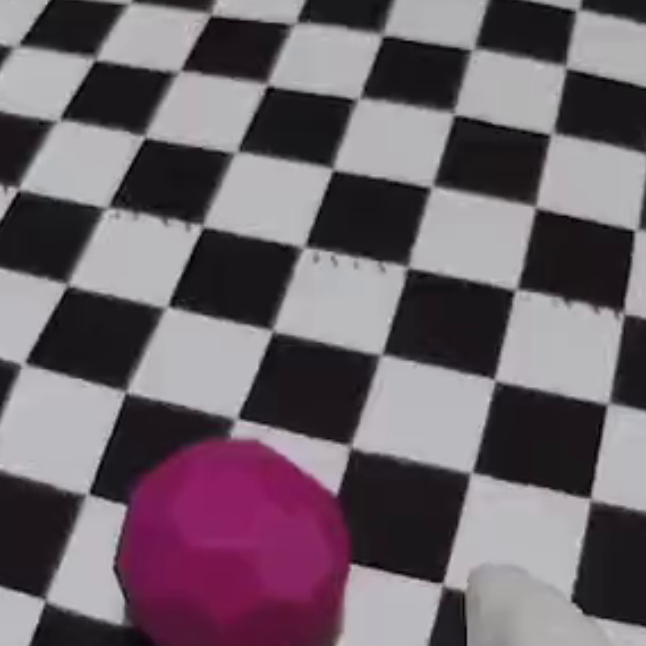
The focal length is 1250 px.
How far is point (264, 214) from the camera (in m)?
0.234
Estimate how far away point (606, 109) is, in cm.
25.0
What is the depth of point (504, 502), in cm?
20.2
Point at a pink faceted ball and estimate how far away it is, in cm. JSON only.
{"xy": [230, 556], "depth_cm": 16.4}
